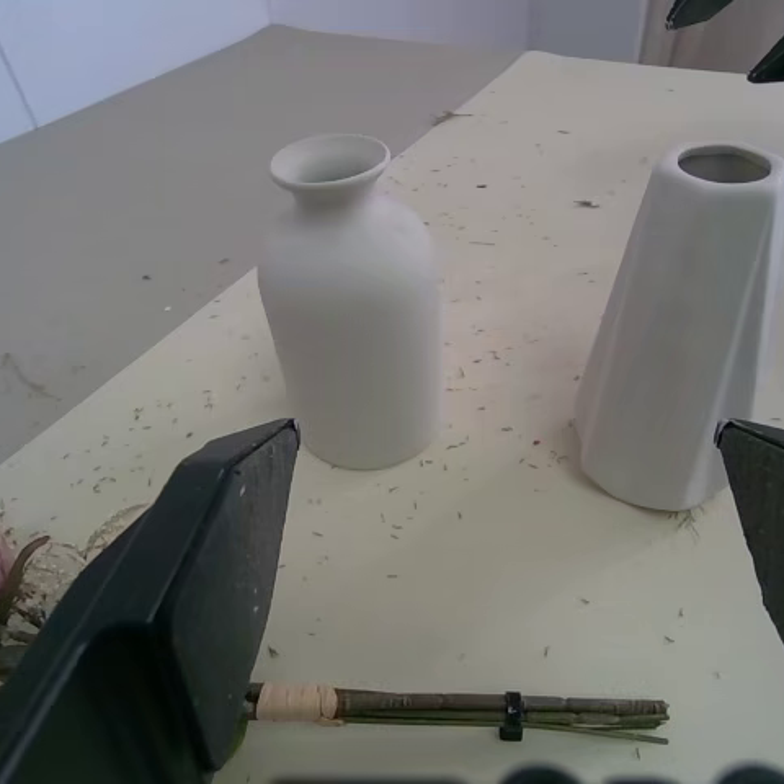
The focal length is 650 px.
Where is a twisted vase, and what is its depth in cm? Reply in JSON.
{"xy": [686, 327], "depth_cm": 22.6}
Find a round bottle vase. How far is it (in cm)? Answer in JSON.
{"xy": [348, 301], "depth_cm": 24.6}
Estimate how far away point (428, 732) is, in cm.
22.2
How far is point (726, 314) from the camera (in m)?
0.225
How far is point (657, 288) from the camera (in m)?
0.221
